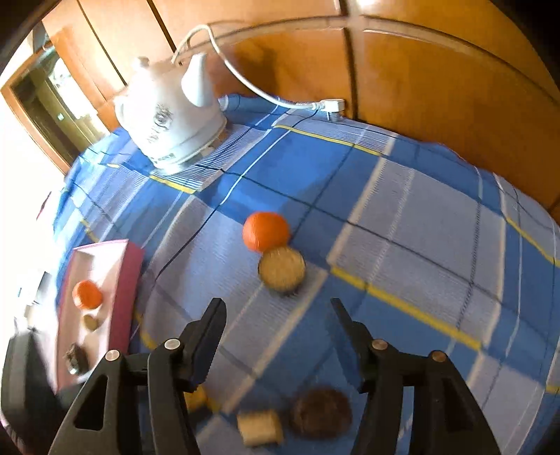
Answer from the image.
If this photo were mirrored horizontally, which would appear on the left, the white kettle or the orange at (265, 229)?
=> The orange.
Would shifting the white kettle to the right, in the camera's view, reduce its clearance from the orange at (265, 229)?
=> Yes.
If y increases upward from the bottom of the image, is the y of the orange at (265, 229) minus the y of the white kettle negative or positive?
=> Negative.
